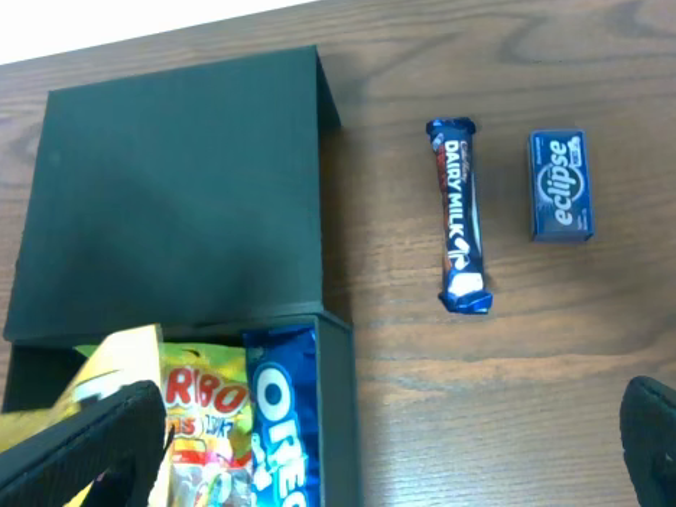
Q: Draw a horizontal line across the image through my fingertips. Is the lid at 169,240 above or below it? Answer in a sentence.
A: In the image, the lid at 169,240 is above the fingertips.
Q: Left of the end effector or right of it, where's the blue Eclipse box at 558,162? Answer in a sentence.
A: To reach the blue Eclipse box at 558,162, the hand has to go right.
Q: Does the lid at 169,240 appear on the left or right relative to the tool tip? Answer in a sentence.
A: Relative to the gripper, the lid at 169,240 is on the left.
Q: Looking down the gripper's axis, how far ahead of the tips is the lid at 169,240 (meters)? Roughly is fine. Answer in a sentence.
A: Ignoring sideways offset, the lid at 169,240 is ahead of the fingertips along the gripper's axis by 0.19m.
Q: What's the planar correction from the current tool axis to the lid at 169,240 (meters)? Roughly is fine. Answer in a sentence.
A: In the gripper's frame, pointing the fingers straight at the lid at 169,240 calls for a shift of 0.13m to the left and 0.05m down.
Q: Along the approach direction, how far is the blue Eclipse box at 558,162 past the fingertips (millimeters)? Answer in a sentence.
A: Measured along the approach axis, the fingertips are short of the blue Eclipse box at 558,162 by 248mm.
